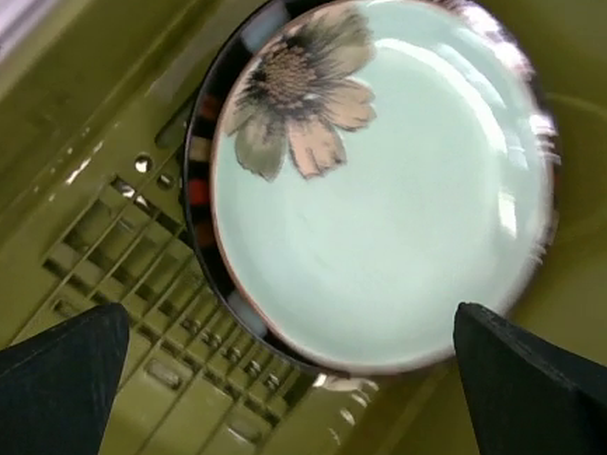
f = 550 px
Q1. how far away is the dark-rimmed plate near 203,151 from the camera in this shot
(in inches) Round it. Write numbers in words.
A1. eleven inches

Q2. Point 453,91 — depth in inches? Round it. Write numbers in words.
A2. thirteen inches

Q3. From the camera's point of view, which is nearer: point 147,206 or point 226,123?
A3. point 226,123

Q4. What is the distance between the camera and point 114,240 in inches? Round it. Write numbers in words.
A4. thirteen inches

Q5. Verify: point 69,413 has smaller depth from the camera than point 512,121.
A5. yes

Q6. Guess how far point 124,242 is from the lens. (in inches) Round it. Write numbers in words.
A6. thirteen inches

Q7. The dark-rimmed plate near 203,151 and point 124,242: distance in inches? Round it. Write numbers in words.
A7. three inches

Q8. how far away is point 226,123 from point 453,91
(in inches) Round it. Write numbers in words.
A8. five inches

